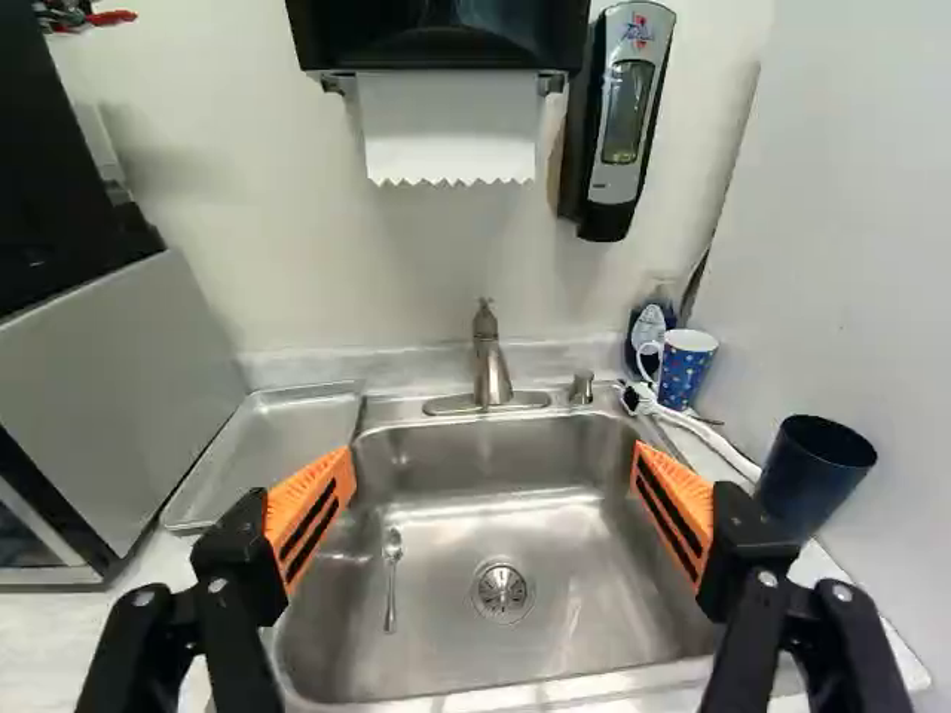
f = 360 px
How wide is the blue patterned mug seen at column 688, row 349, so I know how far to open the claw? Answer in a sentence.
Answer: The blue patterned mug seen at column 688, row 349 has a width of 13.1 centimetres.
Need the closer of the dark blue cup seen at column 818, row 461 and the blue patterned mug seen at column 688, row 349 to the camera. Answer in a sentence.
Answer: Of the two, the dark blue cup seen at column 818, row 461 and the blue patterned mug seen at column 688, row 349, the one nearest the camera is the dark blue cup.
